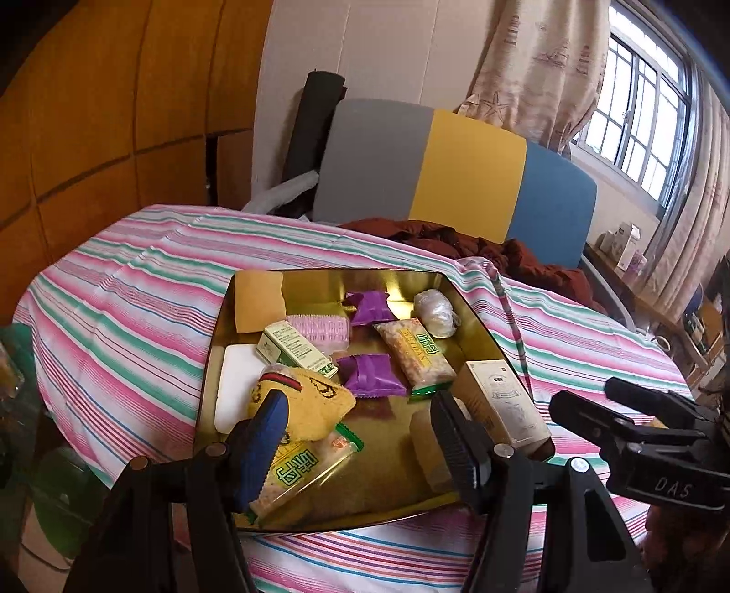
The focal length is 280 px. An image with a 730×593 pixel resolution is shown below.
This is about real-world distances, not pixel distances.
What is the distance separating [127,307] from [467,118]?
1146 mm

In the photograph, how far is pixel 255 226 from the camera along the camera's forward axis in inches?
20.78

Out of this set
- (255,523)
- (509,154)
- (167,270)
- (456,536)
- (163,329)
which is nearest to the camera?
(255,523)

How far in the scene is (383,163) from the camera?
920mm

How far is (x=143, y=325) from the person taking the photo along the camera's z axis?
0.28m

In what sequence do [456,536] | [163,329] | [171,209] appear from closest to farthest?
1. [456,536]
2. [163,329]
3. [171,209]

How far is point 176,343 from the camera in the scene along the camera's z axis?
0.28 meters

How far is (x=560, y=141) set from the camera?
2.515 ft

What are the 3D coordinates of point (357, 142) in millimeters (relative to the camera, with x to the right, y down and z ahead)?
(-6, -663, 909)

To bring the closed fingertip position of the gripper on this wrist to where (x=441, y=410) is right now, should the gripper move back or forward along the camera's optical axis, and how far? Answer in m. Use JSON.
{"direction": "back", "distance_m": 0.028}

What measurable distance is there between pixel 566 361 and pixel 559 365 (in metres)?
0.03

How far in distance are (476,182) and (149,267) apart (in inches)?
39.71

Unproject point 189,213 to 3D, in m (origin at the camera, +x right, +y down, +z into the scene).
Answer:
(-0.413, -0.256, 0.560)

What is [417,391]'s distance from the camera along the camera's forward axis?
262 millimetres

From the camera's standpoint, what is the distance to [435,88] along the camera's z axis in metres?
0.88

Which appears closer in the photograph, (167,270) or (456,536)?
(456,536)

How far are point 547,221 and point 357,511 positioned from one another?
1.13 meters

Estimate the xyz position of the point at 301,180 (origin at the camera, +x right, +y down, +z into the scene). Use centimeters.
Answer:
(-20.2, -48.7, 89.5)

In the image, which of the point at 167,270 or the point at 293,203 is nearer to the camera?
the point at 167,270

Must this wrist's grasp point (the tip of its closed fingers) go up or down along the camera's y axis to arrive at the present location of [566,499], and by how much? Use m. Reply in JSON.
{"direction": "down", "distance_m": 0.017}

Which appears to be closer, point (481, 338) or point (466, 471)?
point (466, 471)

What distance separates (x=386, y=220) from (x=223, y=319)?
640 mm

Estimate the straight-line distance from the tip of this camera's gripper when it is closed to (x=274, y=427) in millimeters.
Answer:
45

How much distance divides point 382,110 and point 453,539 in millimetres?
1184

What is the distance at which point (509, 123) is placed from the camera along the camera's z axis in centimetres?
84.9

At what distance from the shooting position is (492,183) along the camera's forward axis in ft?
2.81

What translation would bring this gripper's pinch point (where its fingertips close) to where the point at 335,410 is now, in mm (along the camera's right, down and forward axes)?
(-16, 31, 64)
